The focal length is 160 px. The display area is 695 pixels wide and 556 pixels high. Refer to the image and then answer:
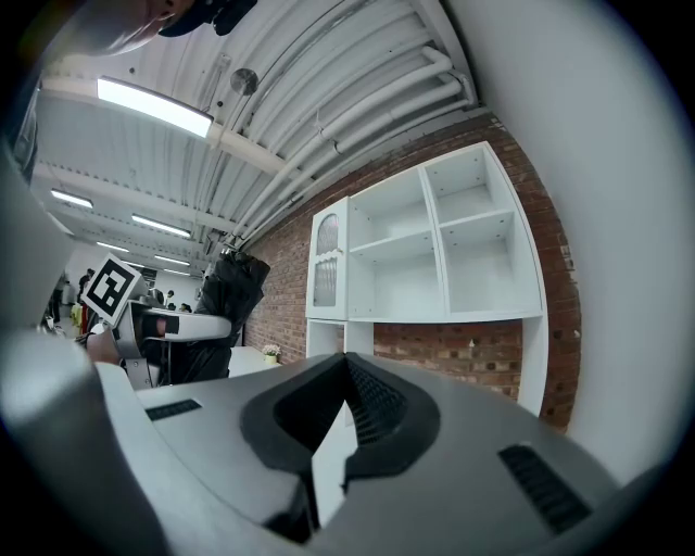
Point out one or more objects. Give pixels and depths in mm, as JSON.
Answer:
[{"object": "umbrella", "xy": [229, 287], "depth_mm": 185}]

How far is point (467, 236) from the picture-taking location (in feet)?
1.825

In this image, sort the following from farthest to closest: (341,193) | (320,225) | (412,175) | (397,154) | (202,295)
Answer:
(341,193) > (397,154) > (320,225) > (412,175) > (202,295)

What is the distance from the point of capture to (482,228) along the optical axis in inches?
19.38

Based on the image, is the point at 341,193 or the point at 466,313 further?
the point at 341,193

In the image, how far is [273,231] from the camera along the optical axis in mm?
2319

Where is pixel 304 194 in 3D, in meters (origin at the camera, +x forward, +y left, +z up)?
(1.727, 0.499, 0.922)

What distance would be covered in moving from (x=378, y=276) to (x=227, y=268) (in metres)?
0.811

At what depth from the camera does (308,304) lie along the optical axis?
89.2 centimetres

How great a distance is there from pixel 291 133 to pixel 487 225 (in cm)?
180.5

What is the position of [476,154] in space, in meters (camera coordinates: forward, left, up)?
(0.474, -0.517, 0.491)

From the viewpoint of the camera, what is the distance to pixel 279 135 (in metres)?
1.304

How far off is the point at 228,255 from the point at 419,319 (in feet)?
1.789

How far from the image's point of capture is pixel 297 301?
1.551 m

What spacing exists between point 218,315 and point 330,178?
168.4 centimetres

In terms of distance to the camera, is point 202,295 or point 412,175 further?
point 412,175

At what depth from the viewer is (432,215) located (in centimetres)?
54.5

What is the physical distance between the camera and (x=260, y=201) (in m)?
1.732
